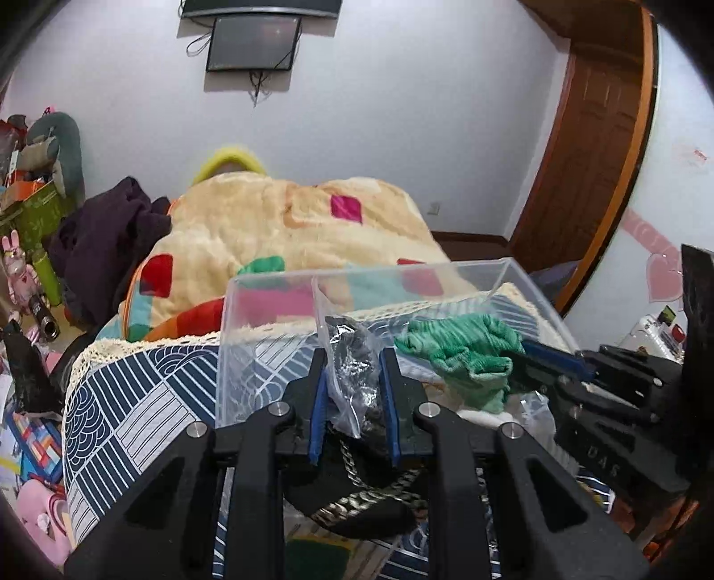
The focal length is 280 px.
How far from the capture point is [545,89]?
1.289 metres

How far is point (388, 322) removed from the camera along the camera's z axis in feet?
0.861

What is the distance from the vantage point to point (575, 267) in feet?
4.311

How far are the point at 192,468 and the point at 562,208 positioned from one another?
2.242 m

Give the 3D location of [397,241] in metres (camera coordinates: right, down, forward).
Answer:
(0.094, -0.110, 0.634)

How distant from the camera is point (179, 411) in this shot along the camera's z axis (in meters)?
0.166

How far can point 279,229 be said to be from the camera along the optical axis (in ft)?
1.832

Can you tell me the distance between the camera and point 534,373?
0.404ft

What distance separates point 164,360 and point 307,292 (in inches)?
6.04

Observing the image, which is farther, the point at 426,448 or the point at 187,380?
the point at 187,380

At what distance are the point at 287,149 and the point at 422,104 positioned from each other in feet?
2.576

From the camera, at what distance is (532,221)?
184.6cm

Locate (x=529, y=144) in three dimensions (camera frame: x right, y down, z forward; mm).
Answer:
(1333, -1119, 1608)

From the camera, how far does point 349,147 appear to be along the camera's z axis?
132.6 cm

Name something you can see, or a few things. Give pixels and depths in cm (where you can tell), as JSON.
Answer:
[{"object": "green cloth", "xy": [460, 353], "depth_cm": 14.0}, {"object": "chain strap", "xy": [357, 504]}, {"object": "clear plastic bin", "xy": [268, 295]}, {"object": "wooden door", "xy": [594, 170]}, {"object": "blue patterned bedspread", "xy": [134, 402], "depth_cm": 16.0}]

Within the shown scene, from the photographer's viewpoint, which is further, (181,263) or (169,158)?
(169,158)

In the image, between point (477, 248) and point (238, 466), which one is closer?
point (238, 466)
